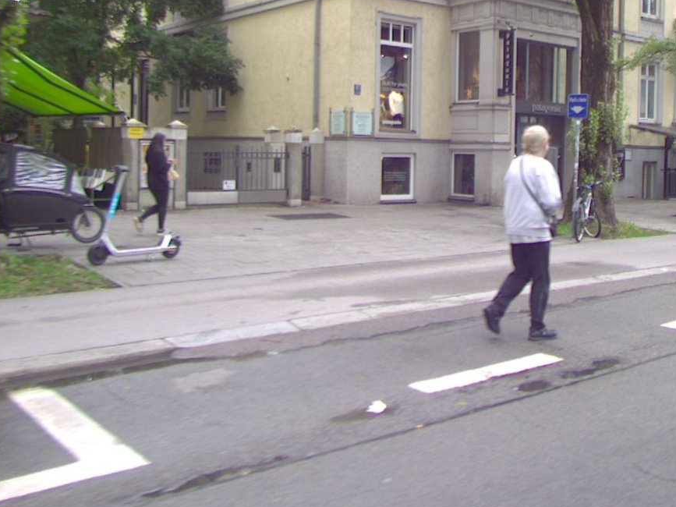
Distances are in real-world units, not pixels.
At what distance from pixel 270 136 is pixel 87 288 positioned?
36.3 feet

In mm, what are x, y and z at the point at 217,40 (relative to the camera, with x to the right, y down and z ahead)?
(-3436, -5876, 21983)

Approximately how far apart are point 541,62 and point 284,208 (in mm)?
10655

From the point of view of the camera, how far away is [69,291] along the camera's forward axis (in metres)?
8.26

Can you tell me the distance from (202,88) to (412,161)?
8.85m

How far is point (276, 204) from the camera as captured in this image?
60.8 ft

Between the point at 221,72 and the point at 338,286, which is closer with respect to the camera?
the point at 338,286

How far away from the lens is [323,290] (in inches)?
334

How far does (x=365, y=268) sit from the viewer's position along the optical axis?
9.90 metres

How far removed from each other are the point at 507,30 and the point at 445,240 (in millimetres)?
9177

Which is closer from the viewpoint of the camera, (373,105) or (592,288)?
(592,288)

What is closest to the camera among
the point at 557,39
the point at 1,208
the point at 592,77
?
the point at 1,208

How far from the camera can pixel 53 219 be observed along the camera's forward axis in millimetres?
10835

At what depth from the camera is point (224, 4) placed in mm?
24335

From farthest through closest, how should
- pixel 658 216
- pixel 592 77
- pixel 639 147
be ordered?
pixel 639 147, pixel 658 216, pixel 592 77

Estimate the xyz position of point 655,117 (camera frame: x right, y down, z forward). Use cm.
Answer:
(1163, -476, 2730)

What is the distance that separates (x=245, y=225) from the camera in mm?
14262

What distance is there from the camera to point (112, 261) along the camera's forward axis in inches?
390

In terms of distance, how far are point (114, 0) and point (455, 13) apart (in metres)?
9.88

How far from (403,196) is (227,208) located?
5522 mm

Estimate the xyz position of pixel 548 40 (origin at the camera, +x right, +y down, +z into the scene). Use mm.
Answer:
(5949, -5780, 21020)

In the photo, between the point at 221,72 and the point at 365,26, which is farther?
the point at 221,72

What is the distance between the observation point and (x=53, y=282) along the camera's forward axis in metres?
8.57
